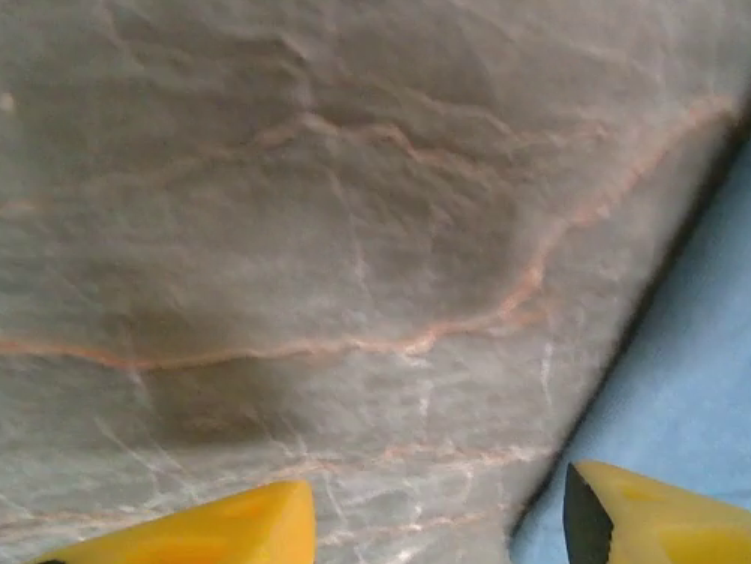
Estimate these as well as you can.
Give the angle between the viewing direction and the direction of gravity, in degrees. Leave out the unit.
42

